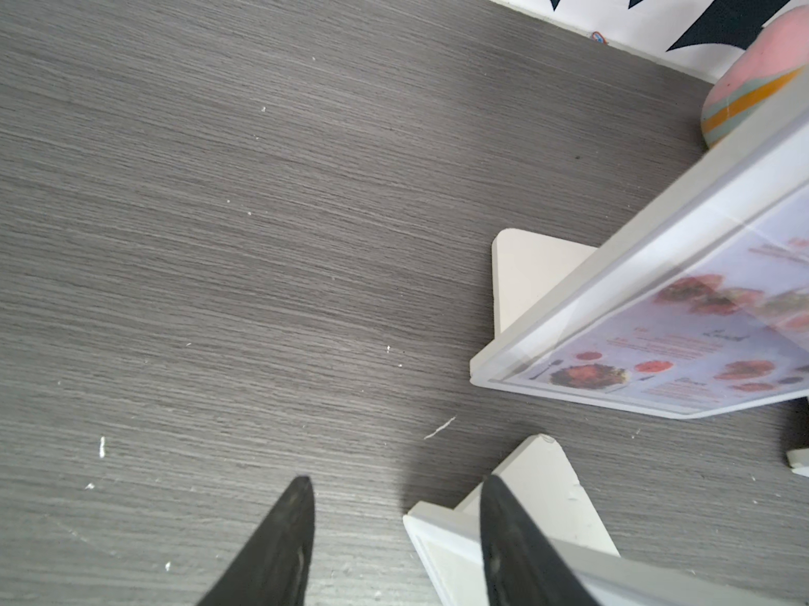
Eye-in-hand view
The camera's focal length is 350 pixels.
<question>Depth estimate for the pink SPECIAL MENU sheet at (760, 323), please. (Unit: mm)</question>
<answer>131 millimeters</answer>
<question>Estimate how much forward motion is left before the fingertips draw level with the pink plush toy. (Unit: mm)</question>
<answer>232 millimeters</answer>
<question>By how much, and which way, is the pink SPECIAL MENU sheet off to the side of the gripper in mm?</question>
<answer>139 millimeters right</answer>
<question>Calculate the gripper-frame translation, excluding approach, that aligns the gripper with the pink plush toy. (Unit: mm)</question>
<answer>278 millimeters right, then 127 millimeters up</answer>
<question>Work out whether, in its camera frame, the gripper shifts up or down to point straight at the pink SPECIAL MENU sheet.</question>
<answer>up</answer>
